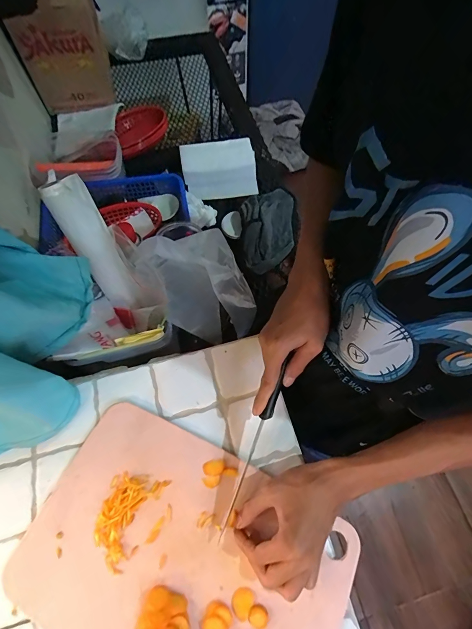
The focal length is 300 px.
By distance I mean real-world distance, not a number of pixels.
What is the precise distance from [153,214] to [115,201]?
9.6 cm

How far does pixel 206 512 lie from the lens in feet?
1.132

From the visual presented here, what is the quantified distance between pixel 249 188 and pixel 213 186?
9.6cm

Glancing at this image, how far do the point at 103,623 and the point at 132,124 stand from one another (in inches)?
41.58

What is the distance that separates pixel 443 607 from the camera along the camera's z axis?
1.007m

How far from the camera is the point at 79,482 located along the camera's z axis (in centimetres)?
36.5

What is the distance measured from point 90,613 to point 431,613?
1321 millimetres

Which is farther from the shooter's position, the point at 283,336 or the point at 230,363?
the point at 230,363

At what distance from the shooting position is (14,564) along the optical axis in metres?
0.328

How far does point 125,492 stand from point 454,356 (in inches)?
14.51

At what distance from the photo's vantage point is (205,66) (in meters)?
1.233

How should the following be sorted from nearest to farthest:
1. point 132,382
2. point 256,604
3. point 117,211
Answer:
point 256,604 < point 132,382 < point 117,211

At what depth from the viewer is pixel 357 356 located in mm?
303

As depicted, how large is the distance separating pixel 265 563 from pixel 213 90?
1.551 m

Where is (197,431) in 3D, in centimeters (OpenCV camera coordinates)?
(-5.0, 15.6, 39.5)

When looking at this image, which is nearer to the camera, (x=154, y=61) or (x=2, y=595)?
(x=2, y=595)

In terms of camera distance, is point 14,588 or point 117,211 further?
point 117,211

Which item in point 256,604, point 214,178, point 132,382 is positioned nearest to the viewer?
point 256,604

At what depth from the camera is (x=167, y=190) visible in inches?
29.94

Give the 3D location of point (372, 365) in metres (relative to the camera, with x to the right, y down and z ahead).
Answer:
(0.137, 0.051, 0.296)

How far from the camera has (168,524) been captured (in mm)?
342

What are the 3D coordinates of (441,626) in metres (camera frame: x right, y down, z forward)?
(0.719, 1.088, 0.991)

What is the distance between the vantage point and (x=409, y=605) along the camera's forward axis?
101.8 centimetres
